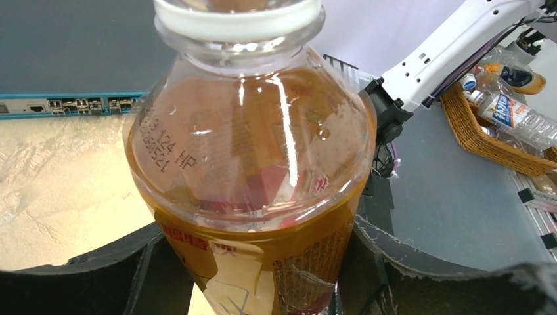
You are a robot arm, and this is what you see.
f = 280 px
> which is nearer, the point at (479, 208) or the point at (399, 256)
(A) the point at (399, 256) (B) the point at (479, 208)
A
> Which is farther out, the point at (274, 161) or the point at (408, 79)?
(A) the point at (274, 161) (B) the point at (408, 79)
B
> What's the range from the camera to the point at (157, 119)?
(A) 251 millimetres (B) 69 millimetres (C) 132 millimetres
B
